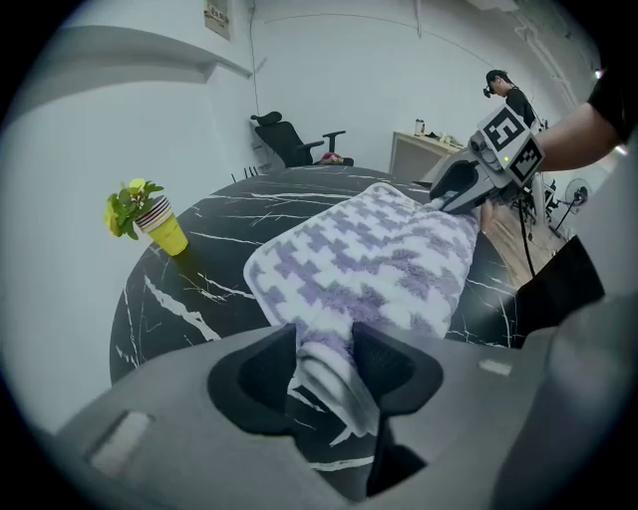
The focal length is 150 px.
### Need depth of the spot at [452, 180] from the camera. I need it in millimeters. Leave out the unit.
210

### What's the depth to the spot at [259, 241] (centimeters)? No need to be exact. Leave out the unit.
24

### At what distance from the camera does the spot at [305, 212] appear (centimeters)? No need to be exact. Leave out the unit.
29

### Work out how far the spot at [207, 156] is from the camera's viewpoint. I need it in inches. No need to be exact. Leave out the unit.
30

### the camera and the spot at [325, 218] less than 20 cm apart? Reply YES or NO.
NO

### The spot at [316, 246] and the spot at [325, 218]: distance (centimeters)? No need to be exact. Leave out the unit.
7

